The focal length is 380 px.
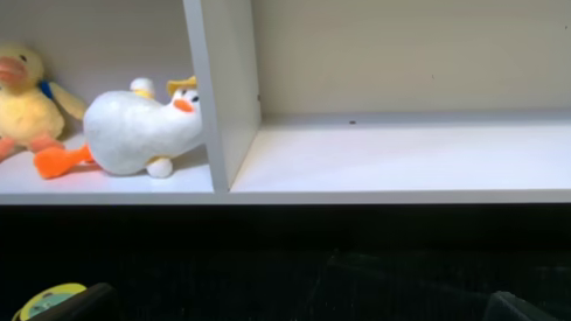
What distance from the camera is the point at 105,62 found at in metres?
0.49

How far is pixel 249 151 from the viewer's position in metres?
0.41

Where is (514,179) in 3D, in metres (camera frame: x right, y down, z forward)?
(0.202, 0.017, 0.325)

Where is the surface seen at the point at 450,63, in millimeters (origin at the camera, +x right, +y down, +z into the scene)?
(202, -118, 461)

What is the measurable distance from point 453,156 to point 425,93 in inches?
5.39

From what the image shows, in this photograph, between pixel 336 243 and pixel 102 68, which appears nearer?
pixel 336 243

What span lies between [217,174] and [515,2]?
385mm

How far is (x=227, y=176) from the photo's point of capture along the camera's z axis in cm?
33.8

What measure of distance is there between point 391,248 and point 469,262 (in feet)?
0.22

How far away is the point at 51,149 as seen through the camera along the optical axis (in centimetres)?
39.4

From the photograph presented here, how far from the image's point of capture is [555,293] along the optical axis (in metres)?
0.28

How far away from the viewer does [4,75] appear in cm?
45.1

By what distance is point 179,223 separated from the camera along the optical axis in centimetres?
40.2

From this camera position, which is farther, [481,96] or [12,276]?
[481,96]

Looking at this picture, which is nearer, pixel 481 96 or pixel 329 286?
pixel 329 286

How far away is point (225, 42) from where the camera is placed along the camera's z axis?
1.146 feet

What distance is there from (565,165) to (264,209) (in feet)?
0.95
